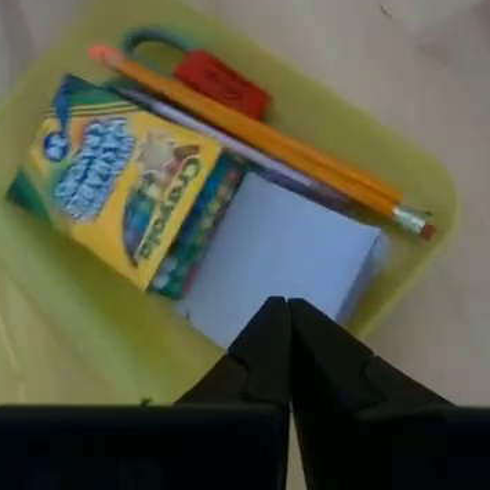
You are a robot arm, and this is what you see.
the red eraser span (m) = 0.051
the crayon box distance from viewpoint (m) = 0.197
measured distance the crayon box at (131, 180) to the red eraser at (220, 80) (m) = 0.072
